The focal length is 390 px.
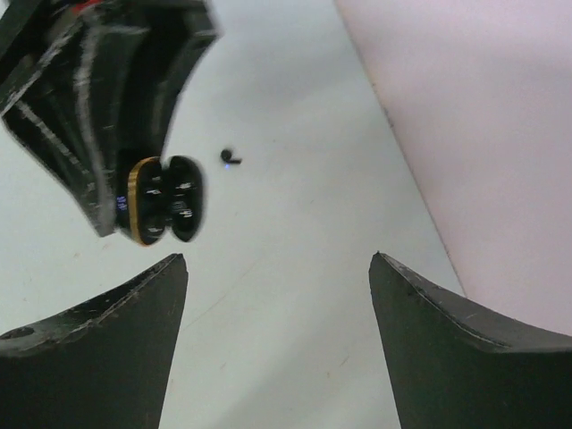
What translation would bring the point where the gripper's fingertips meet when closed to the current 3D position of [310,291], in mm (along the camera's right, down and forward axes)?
(38, 93, 401)

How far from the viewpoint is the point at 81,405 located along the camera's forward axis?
0.070 meters

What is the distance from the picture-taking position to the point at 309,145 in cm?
58.5

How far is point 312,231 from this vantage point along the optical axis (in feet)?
1.856

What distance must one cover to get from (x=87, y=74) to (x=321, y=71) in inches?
20.50

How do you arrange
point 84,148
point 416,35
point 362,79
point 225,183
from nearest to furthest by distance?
point 84,148, point 225,183, point 416,35, point 362,79

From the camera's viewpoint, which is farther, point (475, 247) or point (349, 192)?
point (475, 247)

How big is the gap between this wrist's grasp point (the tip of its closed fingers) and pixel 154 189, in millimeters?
89

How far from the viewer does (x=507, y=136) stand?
584 millimetres

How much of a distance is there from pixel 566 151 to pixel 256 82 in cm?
44.6

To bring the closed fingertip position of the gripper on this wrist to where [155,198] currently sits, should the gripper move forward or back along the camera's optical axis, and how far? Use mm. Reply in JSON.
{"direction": "forward", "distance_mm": 54}

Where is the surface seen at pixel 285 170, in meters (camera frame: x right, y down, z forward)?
(-0.001, -0.064, 0.555)

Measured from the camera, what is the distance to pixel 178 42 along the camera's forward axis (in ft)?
0.590

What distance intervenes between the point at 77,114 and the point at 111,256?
0.867 ft

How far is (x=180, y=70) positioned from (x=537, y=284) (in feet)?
2.278

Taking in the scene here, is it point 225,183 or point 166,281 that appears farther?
point 225,183

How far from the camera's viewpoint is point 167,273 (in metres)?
0.122

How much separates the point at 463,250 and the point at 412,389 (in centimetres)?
69.1

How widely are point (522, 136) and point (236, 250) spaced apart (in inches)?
17.67

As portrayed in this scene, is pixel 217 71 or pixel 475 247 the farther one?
pixel 475 247

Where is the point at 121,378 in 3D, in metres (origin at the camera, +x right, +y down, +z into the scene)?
(-0.038, 0.038, 0.087)

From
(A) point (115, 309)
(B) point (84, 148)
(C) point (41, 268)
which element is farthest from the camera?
(C) point (41, 268)

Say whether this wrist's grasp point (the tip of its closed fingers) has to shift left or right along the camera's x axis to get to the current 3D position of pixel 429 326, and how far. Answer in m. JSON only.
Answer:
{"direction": "right", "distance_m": 0.037}

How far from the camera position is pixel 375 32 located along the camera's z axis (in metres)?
0.654

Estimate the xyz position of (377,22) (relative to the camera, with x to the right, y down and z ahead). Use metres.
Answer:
(0.153, -0.321, 0.645)

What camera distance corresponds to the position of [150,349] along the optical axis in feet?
0.351

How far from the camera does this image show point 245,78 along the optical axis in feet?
1.765
